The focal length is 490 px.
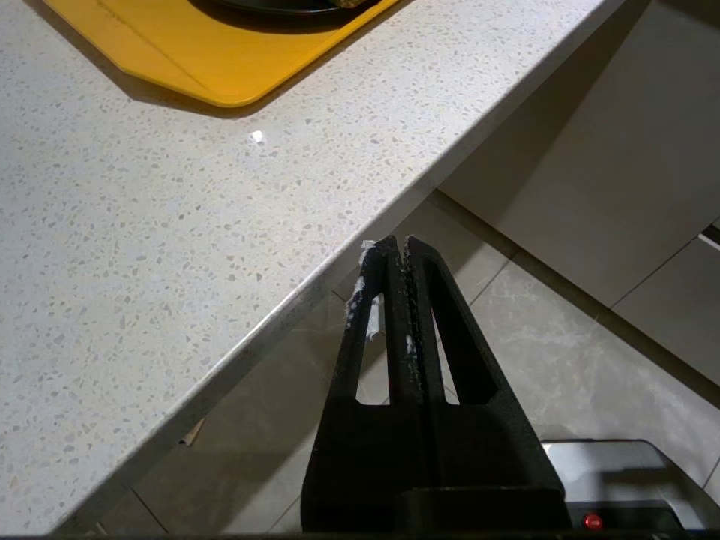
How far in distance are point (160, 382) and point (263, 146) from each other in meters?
0.16

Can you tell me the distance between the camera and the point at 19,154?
1.039 feet

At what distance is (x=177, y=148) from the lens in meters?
0.32

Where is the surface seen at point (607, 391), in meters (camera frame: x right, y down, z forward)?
(0.545, 0.268, 1.061)

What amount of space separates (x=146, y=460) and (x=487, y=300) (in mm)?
1010

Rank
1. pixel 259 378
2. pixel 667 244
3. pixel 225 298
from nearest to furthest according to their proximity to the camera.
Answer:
pixel 225 298, pixel 667 244, pixel 259 378

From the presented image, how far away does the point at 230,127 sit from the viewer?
323 mm

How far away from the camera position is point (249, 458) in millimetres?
1015

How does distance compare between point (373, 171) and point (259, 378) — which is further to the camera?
point (259, 378)

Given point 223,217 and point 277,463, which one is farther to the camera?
point 277,463

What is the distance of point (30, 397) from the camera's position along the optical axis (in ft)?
0.81

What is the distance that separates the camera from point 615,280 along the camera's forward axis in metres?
0.97

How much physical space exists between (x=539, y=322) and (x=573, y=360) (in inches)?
4.39

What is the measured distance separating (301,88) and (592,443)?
0.86 metres

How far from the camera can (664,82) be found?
25.18 inches

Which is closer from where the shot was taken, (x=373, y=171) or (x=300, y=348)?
(x=373, y=171)

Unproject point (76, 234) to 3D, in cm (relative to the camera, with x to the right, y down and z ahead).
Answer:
(-17.0, -2.2, 28.9)

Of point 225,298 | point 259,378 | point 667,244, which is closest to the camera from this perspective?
point 225,298

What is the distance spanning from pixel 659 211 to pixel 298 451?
0.82 meters

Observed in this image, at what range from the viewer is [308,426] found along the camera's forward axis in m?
1.05

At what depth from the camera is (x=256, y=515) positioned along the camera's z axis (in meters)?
0.96

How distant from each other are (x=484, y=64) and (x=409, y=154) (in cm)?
10.2

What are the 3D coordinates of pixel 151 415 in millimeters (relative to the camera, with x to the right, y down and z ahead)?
(-105, 74, 242)
